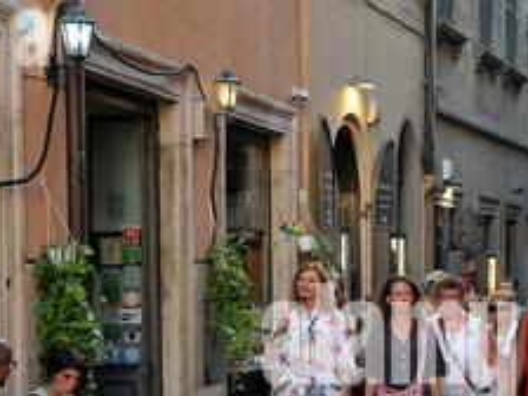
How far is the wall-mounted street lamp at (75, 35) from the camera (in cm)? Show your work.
Opposite edges: (76, 0), (75, 64)
True size ≈ 36.4 cm
Size in pixels = √((76 − 75)² + (64 − 0)²) = 64 px
Focal length ≈ 1700 px
Distance = focal length × true size / size in pixels = 1700 × 36.4 / 64 = 966.9 cm
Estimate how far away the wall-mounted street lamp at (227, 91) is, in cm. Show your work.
Opposite edges: (230, 70), (223, 112)
True size ≈ 32.2 cm
Size in pixels = √((230 − 223)² + (112 − 70)²) = 43 px
Distance = focal length × true size / size in pixels = 1700 × 32.2 / 43 = 1273.0 cm
